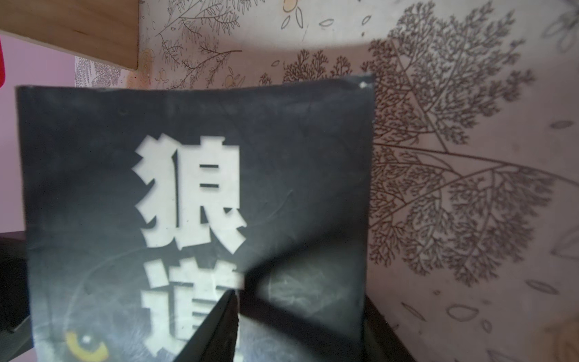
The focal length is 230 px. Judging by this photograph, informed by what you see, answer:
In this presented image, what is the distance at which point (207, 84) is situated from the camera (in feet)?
0.553

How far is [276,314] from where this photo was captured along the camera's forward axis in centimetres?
8.9

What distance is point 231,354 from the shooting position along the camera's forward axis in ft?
0.281

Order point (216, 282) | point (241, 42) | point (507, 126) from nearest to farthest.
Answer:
1. point (507, 126)
2. point (216, 282)
3. point (241, 42)

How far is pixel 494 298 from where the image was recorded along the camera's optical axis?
0.234ft

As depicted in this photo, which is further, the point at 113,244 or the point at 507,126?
the point at 113,244

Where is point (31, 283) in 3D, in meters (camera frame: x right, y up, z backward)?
(-0.120, -0.044, -0.111)

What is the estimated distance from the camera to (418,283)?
8.5cm

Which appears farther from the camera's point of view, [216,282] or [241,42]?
[241,42]

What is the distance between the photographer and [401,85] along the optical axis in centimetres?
8.6

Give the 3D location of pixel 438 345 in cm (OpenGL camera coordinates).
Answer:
(5.3, -5.4, -8.2)

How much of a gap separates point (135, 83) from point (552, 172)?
0.337 m

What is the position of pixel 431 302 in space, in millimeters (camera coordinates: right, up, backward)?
(51, -40, -83)

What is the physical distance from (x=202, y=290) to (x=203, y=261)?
0.037 ft

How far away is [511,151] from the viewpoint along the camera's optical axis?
0.067 meters

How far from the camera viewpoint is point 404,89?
3.35 inches

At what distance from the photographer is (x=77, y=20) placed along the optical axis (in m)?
0.215

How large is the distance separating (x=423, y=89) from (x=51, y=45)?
0.982 ft

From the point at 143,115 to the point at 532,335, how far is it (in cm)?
14.6

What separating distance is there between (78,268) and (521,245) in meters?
0.168

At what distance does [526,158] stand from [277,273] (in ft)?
0.280

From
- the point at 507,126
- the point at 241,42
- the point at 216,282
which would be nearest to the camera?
the point at 507,126

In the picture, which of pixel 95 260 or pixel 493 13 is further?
pixel 95 260
